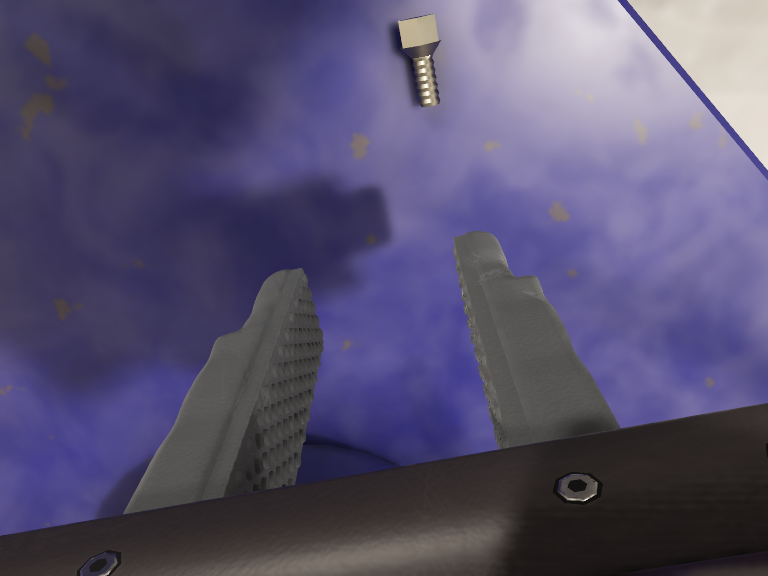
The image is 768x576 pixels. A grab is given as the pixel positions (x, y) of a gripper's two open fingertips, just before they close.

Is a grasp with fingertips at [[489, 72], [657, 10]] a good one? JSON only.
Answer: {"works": false, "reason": "misses"}

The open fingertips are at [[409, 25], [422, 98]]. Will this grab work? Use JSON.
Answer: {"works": false, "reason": "too_narrow"}

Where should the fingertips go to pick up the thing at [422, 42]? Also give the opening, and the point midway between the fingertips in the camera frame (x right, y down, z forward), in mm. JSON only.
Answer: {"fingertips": [[378, 73], [473, 46]], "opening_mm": 35, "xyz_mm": [15, -82, 241]}

